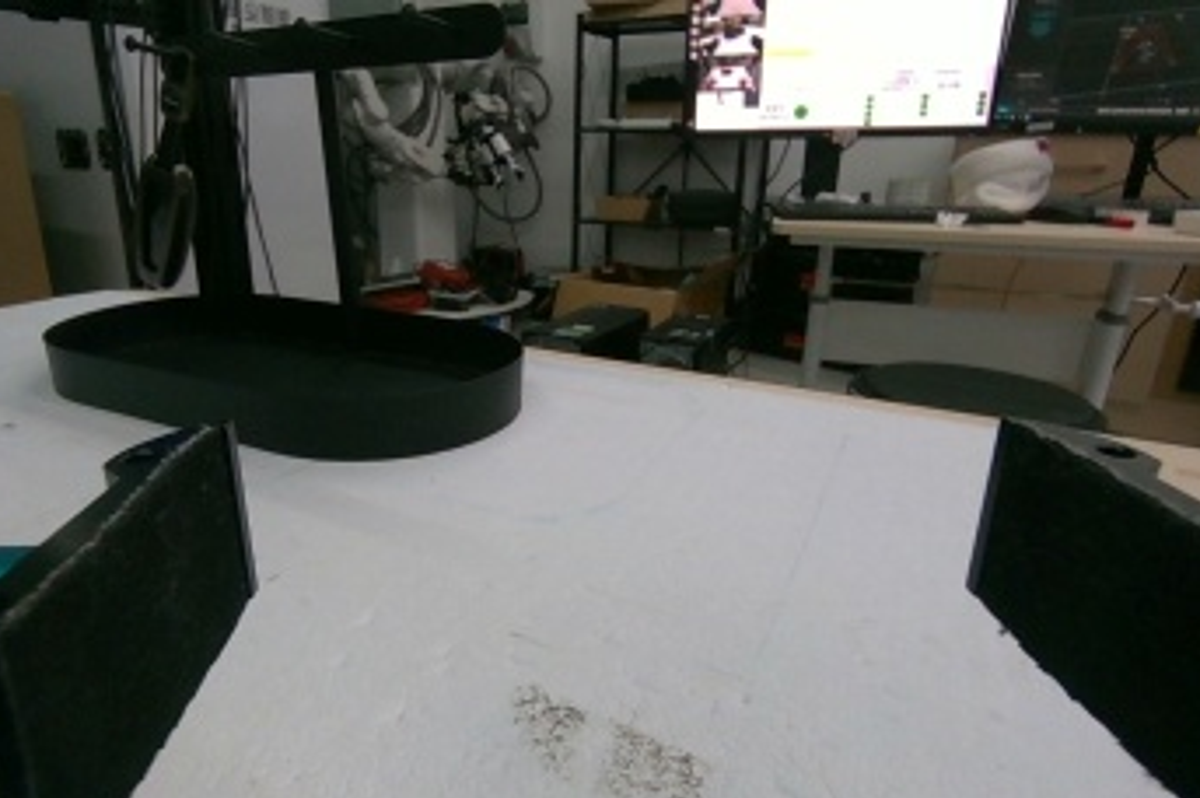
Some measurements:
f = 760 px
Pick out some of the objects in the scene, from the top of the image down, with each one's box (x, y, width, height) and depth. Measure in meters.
1. computer monitor: [686, 0, 325, 136], 1.548 m
2. cardboard box: [623, 102, 63, 20], 3.050 m
3. white helmet: [952, 136, 101, 78], 1.470 m
4. cardboard box: [595, 196, 63, 28], 2.988 m
5. cardboard box: [553, 256, 189, 70], 2.465 m
6. black round stool: [850, 360, 256, 70], 1.105 m

